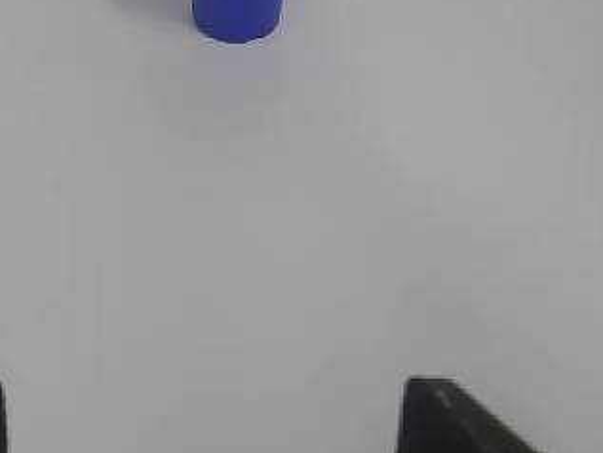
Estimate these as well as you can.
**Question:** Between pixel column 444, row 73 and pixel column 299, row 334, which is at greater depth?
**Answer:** Pixel column 444, row 73

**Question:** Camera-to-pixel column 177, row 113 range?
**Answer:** 0.485 m

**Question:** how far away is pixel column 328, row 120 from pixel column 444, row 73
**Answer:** 0.076 m

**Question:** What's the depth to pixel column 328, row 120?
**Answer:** 0.492 m

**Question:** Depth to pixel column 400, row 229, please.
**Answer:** 0.453 m

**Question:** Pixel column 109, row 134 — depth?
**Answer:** 0.471 m

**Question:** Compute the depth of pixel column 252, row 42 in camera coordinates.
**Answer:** 0.523 m

